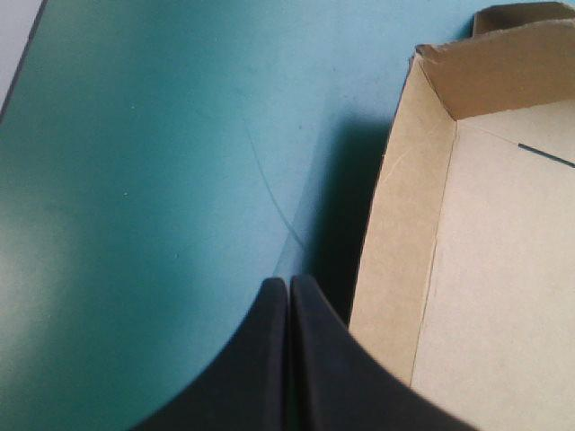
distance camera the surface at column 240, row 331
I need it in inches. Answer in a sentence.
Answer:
The surface at column 240, row 331 has a depth from the camera of 3.5 in.
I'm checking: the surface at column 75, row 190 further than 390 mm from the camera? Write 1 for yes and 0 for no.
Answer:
0
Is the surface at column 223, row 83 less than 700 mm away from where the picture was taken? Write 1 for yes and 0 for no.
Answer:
1
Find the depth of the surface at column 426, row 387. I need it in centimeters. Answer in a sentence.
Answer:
Looking through the camera, the surface at column 426, row 387 is about 30.9 cm away.
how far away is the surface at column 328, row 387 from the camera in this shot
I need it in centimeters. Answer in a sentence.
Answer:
In camera coordinates, the surface at column 328, row 387 has a depth of 6.8 cm.
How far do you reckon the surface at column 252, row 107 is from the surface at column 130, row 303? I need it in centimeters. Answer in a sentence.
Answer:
Taking depth into account, the surface at column 252, row 107 and the surface at column 130, row 303 are 14.9 cm apart.
